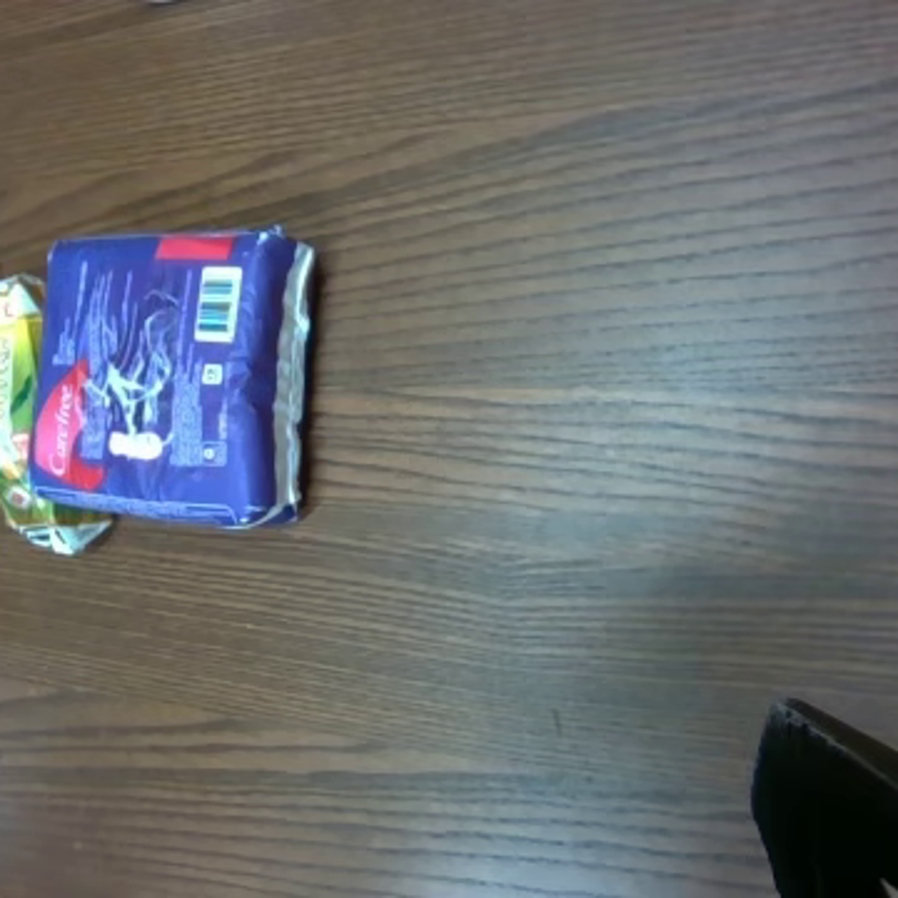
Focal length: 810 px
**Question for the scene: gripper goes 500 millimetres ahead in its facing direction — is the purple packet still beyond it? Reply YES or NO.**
NO

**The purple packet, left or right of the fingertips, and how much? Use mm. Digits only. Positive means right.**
-84

